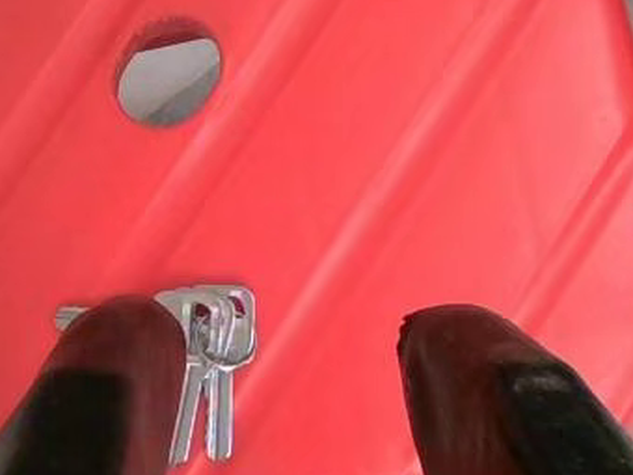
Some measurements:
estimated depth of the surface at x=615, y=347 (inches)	8.2
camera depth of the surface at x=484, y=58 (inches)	8.6
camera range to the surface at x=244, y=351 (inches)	8.1
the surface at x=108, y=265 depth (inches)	8.2
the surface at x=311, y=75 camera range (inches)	8.5
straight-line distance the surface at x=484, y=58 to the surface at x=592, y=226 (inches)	2.2
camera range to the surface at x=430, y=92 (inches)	8.5
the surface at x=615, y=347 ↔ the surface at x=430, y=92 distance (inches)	3.4
